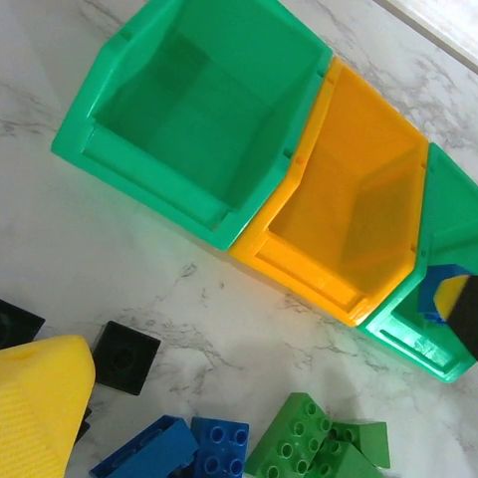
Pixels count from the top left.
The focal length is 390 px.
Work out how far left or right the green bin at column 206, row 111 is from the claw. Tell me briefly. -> I'd say 2.7 inches left.
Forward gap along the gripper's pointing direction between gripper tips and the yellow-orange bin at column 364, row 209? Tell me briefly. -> 10.4 inches or so.
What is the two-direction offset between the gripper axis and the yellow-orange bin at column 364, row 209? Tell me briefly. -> Move the gripper 2.8 inches right and 3.3 inches down.
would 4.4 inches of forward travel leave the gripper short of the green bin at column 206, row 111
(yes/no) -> yes
